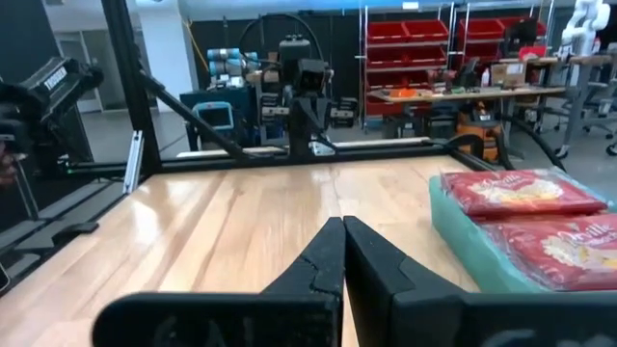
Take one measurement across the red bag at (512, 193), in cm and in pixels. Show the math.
Physical span: about 15.9 cm
Endpoints: (452, 196), (585, 191)
Span in the image = sqrt((585 - 452)^2 + (196 - 191)^2) = 133 px
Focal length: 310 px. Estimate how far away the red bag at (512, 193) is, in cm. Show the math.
Distance = focal length * physical span / span in the image = 310 * 15.9 / 133 = 37.1 cm
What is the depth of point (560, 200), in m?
0.367
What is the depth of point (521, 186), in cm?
40.5
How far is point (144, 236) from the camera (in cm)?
46.9
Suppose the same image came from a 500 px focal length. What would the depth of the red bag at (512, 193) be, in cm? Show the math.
Distance = focal length * physical span / span in the image = 500 * 15.9 / 133 = 59.8 cm
